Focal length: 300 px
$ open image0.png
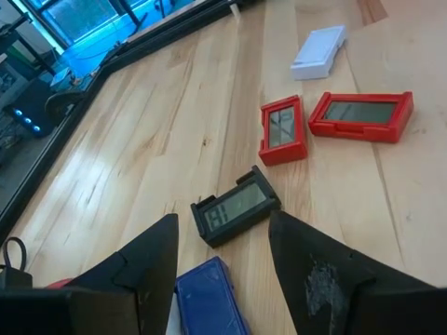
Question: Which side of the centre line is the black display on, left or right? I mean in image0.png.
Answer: right

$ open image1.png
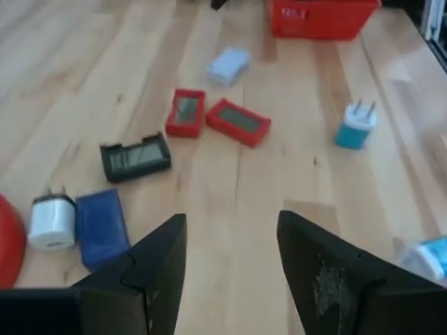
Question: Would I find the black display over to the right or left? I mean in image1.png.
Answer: left

